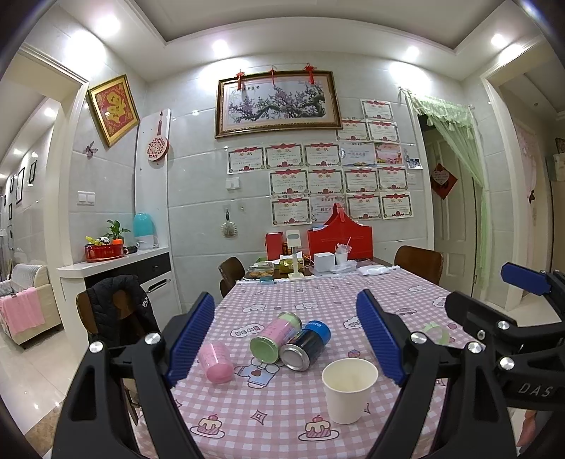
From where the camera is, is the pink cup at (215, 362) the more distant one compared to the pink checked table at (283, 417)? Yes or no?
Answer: yes
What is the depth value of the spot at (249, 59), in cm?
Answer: 143.1 cm
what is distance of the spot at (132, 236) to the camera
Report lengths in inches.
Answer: 54.9 in
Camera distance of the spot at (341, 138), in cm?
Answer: 147.4 cm
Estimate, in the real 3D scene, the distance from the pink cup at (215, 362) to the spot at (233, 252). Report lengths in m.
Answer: 1.255 m
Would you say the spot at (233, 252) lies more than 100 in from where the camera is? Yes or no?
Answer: no
